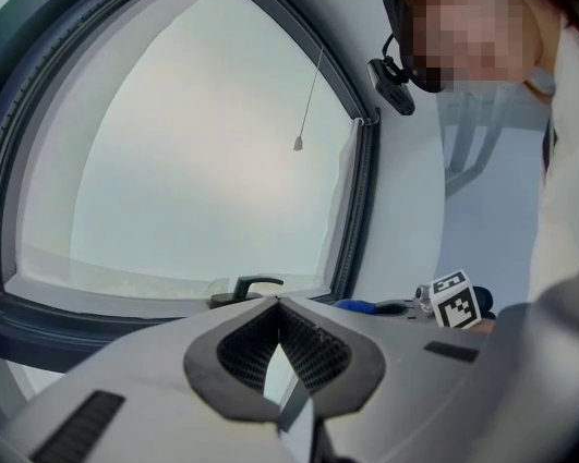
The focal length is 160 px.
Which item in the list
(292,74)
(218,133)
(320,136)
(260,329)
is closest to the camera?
(260,329)

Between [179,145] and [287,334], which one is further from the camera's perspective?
[179,145]

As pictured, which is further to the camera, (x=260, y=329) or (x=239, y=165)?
(x=239, y=165)

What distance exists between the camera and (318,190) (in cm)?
49.7

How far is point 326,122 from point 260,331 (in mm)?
590

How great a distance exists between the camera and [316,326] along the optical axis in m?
0.074

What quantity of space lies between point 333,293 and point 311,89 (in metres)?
0.690

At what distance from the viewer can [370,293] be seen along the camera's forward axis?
556 mm

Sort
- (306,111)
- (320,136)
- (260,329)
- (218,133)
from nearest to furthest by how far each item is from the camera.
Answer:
(260,329) → (218,133) → (306,111) → (320,136)

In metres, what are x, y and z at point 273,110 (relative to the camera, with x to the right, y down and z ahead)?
(-0.035, -0.277, 0.318)

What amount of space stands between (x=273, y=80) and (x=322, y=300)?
0.644 m

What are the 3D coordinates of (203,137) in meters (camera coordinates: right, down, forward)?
(-0.145, -0.157, 0.229)

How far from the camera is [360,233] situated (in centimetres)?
61.2

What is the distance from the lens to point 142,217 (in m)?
0.189

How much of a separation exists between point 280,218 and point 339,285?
359mm

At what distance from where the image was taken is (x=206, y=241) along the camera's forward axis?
0.274 meters

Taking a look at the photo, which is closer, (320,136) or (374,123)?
(320,136)

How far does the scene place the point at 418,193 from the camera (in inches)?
19.84

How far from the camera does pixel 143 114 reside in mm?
151

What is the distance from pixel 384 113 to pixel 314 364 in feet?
3.034

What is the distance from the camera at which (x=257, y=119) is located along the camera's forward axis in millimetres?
296

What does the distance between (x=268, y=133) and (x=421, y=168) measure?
571 millimetres

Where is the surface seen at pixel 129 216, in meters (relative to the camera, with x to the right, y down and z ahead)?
(-0.228, -0.017, 0.175)
